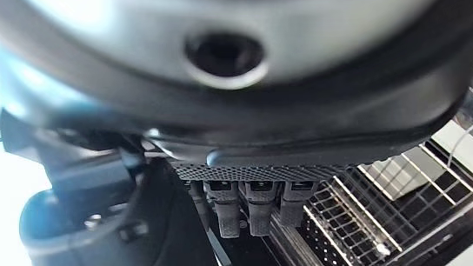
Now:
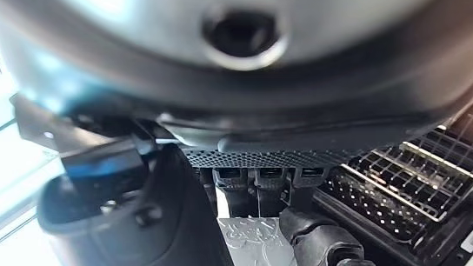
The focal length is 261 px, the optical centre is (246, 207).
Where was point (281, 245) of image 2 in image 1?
out of view
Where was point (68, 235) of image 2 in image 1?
moved
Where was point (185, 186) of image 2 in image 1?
on the gripper
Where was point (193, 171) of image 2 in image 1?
on the gripper
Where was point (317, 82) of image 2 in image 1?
on the gripper
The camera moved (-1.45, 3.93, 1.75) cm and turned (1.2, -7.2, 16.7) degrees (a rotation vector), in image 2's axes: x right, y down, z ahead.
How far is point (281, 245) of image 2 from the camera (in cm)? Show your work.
In image 1: out of view, so can't triangulate
Depth ≈ 11.5 cm
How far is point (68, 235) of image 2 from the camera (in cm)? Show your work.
In image 1: it moved, so can't triangulate
Depth ≈ 4.7 cm
